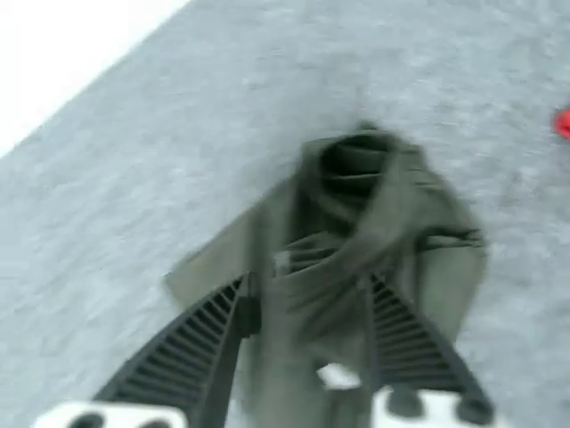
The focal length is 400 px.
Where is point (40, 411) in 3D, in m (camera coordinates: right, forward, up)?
(-0.150, 0.248, -0.121)

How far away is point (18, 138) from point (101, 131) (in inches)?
2.70

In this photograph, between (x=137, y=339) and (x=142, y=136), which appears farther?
(x=142, y=136)

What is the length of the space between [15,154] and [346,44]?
10.16 inches

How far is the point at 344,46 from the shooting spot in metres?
0.281

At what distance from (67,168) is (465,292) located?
27.6cm

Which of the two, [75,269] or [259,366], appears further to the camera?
[75,269]

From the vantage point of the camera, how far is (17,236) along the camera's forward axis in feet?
0.932

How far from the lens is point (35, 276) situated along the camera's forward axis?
273mm

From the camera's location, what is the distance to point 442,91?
261 millimetres

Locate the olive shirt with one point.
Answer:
[392, 206]

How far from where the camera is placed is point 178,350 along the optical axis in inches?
3.70

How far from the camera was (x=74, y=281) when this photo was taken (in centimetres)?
26.8

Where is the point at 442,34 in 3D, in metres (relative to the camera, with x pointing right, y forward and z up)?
(0.107, 0.271, 0.121)

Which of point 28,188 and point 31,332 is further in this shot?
point 28,188

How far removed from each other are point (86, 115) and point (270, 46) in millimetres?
146

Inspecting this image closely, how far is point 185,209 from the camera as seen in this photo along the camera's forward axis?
0.269 metres

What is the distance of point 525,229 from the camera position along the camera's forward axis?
231mm
